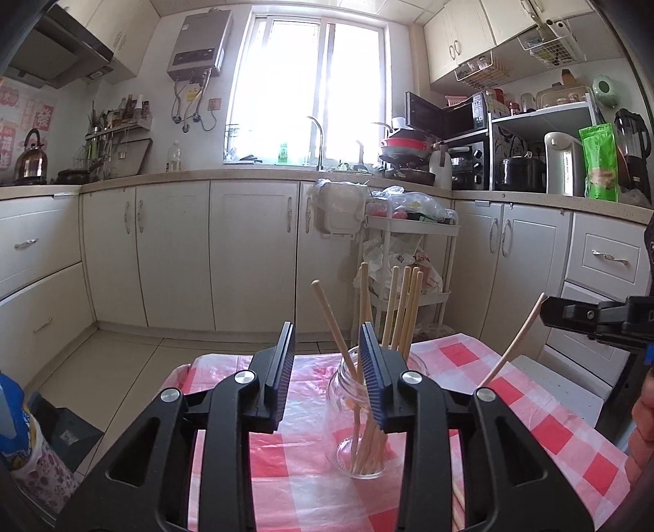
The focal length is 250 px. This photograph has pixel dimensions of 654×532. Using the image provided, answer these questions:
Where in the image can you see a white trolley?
(409, 262)

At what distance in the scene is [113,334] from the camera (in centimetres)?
94.7

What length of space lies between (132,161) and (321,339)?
1.556 m

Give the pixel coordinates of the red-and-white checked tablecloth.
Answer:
(544,409)

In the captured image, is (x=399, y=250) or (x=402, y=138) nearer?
(x=399, y=250)

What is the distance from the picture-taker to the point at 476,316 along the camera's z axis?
3.098 feet

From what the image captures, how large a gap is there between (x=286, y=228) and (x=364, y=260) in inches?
13.30

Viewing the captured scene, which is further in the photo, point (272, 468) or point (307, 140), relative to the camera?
point (307, 140)

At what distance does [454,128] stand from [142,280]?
1.963m

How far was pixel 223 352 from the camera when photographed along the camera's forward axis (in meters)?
1.032

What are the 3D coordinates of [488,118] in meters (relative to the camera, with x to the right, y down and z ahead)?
(0.858, -0.777, 0.944)

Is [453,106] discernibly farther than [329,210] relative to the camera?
Yes

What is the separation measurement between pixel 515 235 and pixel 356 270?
0.686 m

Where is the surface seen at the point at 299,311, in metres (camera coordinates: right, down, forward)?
(-0.113, 0.203, 1.111)

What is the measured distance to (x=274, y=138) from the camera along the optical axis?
1.454 metres

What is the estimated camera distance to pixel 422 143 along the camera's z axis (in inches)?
47.91

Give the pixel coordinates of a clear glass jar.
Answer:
[360,426]

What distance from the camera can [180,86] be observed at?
1137 mm

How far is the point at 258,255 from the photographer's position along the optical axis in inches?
40.11

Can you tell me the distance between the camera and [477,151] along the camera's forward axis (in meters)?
1.050
